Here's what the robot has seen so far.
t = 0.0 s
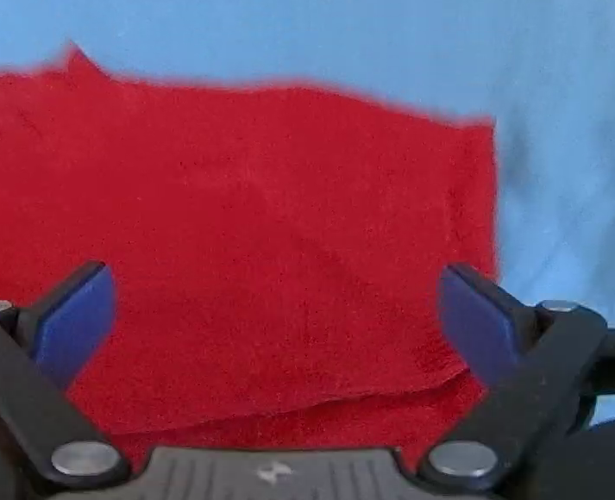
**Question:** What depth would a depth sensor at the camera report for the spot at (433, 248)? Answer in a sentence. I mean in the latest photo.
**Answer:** The depth is 24.6cm.

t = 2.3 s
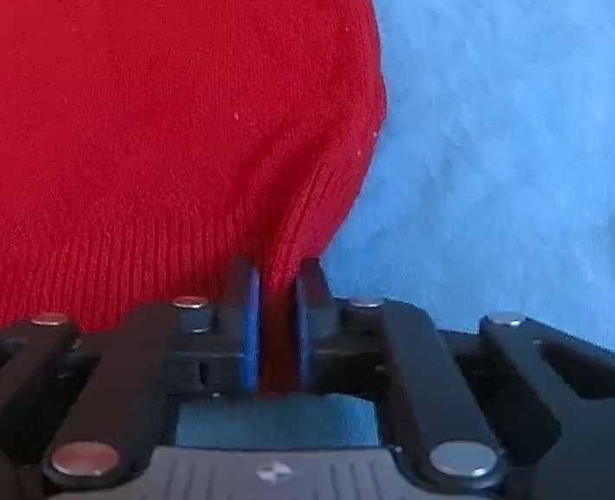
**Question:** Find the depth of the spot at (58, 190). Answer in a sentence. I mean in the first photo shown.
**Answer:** Its depth is about 27.9cm.

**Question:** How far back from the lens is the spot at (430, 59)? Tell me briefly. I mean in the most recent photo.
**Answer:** Close to 18.0cm.

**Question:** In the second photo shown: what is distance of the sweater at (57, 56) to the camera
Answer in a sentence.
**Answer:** The camera is 19.4cm from the sweater at (57, 56).

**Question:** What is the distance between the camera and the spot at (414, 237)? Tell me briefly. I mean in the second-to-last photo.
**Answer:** Close to 25.0cm.

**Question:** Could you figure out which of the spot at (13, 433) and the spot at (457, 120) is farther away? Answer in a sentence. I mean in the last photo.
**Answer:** The spot at (457, 120) is further away.

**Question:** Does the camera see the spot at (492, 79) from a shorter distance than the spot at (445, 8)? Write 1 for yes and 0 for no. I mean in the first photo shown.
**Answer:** 1

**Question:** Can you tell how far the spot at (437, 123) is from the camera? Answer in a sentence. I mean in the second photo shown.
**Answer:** Its depth is about 16.7cm.

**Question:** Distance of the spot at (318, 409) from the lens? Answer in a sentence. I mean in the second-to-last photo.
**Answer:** Its depth is about 20.6cm.

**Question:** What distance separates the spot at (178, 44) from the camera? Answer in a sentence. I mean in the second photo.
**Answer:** I'd estimate 18.7cm.

